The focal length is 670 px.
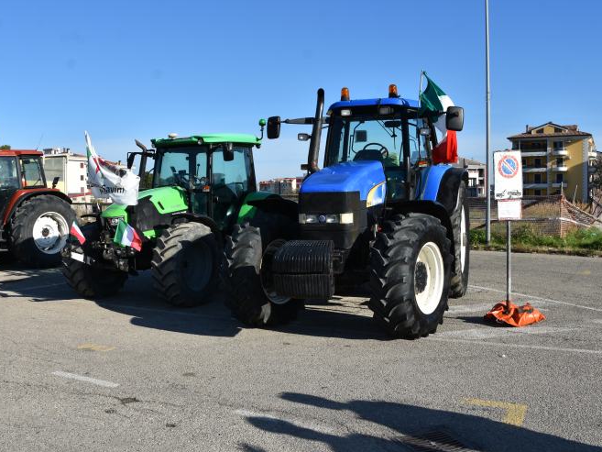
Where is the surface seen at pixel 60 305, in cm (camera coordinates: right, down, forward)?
(-349, 116, 969)

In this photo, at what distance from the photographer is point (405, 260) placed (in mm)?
6845

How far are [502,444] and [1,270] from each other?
11959mm

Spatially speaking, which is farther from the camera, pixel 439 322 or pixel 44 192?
pixel 44 192

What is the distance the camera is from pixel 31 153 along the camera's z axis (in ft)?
46.2

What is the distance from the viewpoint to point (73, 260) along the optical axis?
985cm

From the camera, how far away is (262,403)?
5226 millimetres

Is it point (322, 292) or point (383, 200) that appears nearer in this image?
point (322, 292)

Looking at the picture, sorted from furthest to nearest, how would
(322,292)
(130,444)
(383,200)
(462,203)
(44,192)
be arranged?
(44,192) > (462,203) > (383,200) > (322,292) > (130,444)

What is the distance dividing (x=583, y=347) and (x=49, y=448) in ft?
17.5

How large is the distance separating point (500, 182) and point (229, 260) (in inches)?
147

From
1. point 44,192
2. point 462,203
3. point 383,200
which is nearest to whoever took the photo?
point 383,200

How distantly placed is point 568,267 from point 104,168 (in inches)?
385

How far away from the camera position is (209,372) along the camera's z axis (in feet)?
20.1

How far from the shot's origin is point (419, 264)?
741 cm

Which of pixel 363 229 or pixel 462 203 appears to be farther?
pixel 462 203

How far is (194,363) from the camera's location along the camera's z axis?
6462mm

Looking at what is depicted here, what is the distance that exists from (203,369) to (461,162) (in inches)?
569

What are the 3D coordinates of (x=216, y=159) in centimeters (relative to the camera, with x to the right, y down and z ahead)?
(-131, -103, 1044)

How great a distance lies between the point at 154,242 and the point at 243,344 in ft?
9.90

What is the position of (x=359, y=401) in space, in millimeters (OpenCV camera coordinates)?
(456, 1365, 5289)

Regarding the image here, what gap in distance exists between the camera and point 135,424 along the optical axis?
4766 millimetres

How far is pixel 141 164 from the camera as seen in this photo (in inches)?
429
